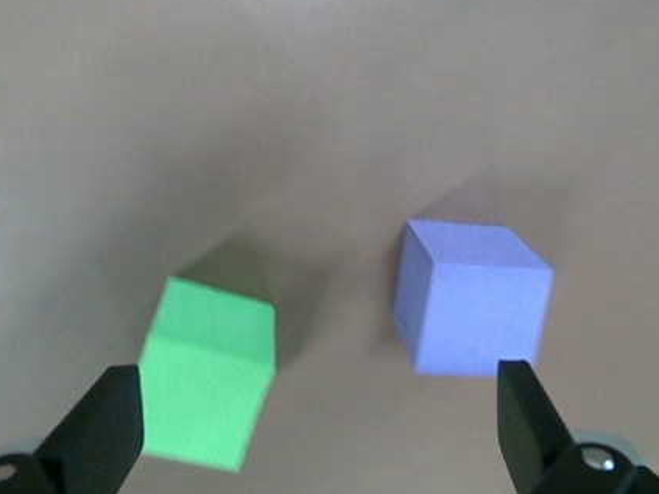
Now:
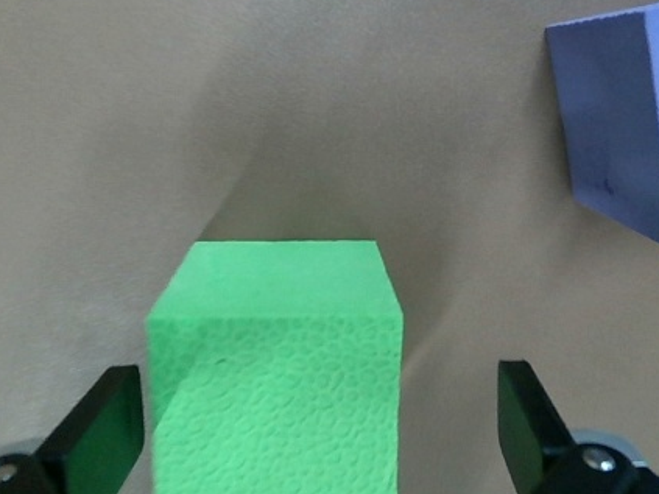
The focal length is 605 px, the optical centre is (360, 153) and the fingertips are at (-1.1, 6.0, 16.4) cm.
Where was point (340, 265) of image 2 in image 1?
[251, 323]
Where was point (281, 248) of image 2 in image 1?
[220, 298]
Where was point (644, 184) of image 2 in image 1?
[413, 333]
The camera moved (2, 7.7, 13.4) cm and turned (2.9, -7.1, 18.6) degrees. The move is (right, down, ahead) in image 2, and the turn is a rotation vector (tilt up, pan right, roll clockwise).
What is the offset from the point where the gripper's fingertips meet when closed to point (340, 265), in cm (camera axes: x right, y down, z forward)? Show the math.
Match in image 1: (251, 323)
Lens distortion: small
Corrected for the turn = (251, 323) rotated by (-2.9, 7.1, -18.6) degrees = (390, 369)
Disparity in y = 369 - 265 = 104 px
Pixels from centre = 369 - 153 = 216 px
Depth = (focal length * move down - pixels from centre * move ahead) / disparity = (605 * 7.7 - 216 * 13.4) / 104 = (4658.5 - 2894.4) / 104 = 1764.1 / 104 = 17.0 cm
Right of the camera = (x - centre x) * depth / focal length = (340 - 360) * 17.0 / 605 = -0.6 cm
Down from the camera = (y - centre y) * depth / focal length = (265 - 153) * 17.0 / 605 = 3.1 cm
From the fingertips = (right, down, depth) - fingertips = (-0.6, 3.1, 17.0) - (-1.1, 6.0, 16.4) = (0.5, -2.9, 0.6) cm
Is that point where the fingertips would close? no
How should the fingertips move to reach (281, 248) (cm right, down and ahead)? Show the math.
Match in image 1: (220, 298)
Lens distortion: small
Corrected for the turn = (220, 298) rotated by (-2.9, 7.1, -18.6) degrees = (352, 353)
Disparity in y = 353 - 248 = 105 px
Pixels from centre = 353 - 153 = 200 px
Depth = (focal length * move down - pixels from centre * move ahead) / disparity = (605 * 7.7 - 200 * 13.4) / 105 = (4658.5 - 2680) / 105 = 1978.5 / 105 = 18.8 cm
Right of the camera = (x - centre x) * depth / focal length = (281 - 360) * 18.8 / 605 = -2.5 cm
Down from the camera = (y - centre y) * depth / focal length = (248 - 153) * 18.8 / 605 = 3.0 cm
From the fingertips = (right, down, depth) - fingertips = (-2.5, 3.0, 18.8) - (-1.1, 6.0, 16.4) = (-1.4, -3.0, 2.4) cm
Is that point where the fingertips would close? no
